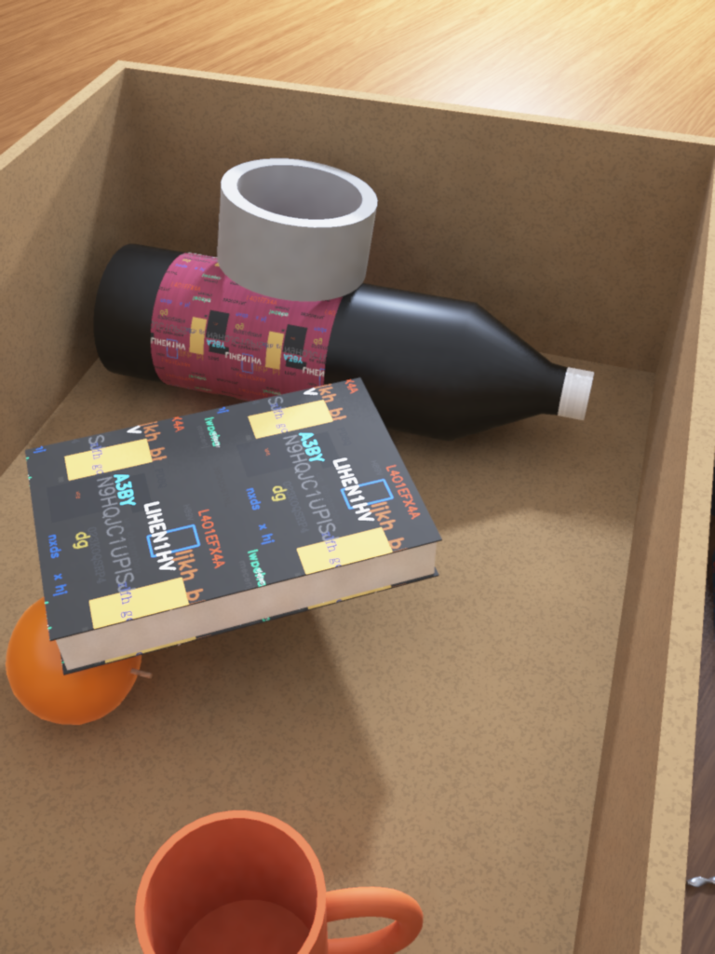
[INFO] estimated depth of the bottle at (310, 344) (cm): 59.4
[INFO] greater camera distance (the spot at (505, 79), the mug at (257, 895)): spot at (505, 79)
[INFO] estimated depth of the book at (222, 522) (cm): 45.7
[INFO] more distant: the spot at (200, 942) or the spot at (210, 225): spot at (210, 225)
[INFO] the spot at (62, 789)–the bottle at (310, 344) distance (cm): 28.4
[INFO] depth of the spot at (62, 789) (cm): 46.1
